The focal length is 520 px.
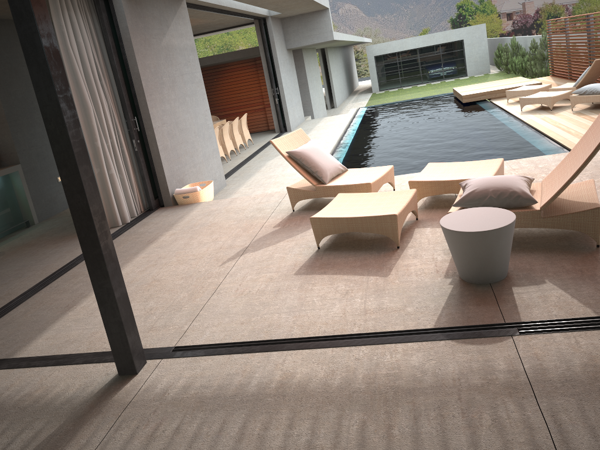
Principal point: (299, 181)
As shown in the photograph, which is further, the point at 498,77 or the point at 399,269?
the point at 498,77

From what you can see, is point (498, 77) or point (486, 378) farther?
point (498, 77)

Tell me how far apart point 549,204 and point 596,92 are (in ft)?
24.6

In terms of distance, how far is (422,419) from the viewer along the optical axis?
2229 millimetres

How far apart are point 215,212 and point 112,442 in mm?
4036

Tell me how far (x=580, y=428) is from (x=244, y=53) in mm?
15282

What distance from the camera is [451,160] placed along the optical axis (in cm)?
805

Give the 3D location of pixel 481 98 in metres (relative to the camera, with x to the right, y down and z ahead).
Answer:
(4.83, -2.22, 13.80)

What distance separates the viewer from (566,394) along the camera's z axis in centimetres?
221

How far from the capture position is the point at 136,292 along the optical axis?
4.31m

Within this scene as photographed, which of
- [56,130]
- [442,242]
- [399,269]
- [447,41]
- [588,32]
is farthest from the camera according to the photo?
[447,41]

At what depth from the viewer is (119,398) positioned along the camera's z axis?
280 centimetres

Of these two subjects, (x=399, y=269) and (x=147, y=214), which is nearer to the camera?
(x=399, y=269)

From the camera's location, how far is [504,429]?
82.1 inches

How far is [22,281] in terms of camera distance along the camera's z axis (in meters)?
5.09

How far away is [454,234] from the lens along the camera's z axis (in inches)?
129

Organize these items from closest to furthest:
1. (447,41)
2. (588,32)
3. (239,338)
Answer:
1. (239,338)
2. (588,32)
3. (447,41)

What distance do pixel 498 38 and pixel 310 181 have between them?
2968 cm

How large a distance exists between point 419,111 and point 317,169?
9.44 meters

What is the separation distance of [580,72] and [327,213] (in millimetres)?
12131

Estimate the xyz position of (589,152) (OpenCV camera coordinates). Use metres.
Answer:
(1.96, -0.20, 3.51)

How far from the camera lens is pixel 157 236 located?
230 inches

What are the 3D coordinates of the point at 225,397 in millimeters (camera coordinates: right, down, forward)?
(-381, 1101, 2639)
